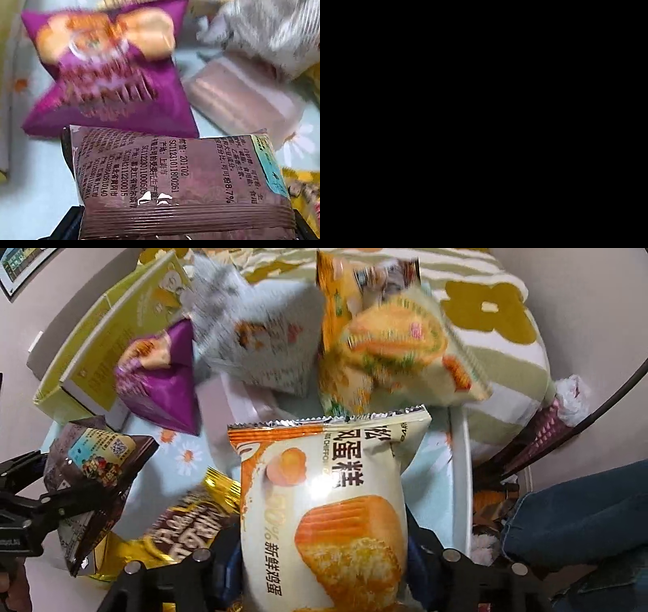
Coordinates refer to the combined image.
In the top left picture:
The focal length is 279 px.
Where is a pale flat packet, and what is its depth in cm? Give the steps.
Location: (245, 96)
Edge pixels: (204, 64), (292, 135)
Size in the image = sqrt((292 - 204)^2 + (135 - 64)^2) = 113 px
Actual size ≈ 9.8 cm
Depth = focal length * actual size / size in the image = 279 * 9.8 / 113 = 24.2 cm
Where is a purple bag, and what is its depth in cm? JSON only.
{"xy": [106, 64], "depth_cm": 17.6}
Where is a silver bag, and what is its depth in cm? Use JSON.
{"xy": [282, 15], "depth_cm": 17.8}
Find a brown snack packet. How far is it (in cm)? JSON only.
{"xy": [182, 222], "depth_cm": 8.4}
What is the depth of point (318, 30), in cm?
17.9
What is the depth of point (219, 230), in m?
0.08
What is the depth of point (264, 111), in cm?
22.2
